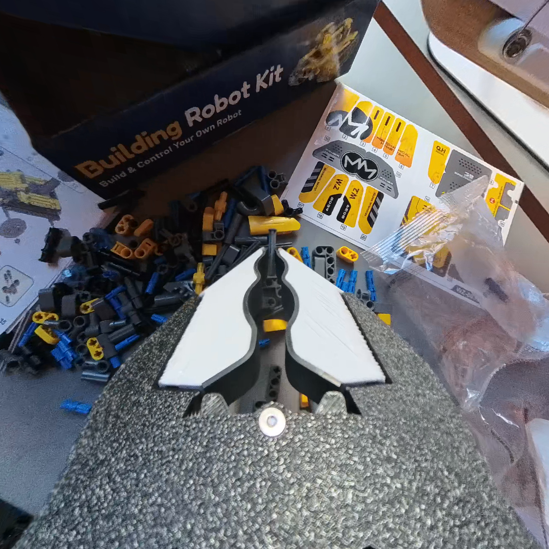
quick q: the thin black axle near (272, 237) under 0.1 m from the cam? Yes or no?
No.
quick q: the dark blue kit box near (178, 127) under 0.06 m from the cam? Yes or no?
No.
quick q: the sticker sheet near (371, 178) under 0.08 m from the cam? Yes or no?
No.
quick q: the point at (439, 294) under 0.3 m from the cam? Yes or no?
Yes.
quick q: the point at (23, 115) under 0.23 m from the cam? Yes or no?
Yes.
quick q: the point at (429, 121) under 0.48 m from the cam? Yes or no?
Yes.
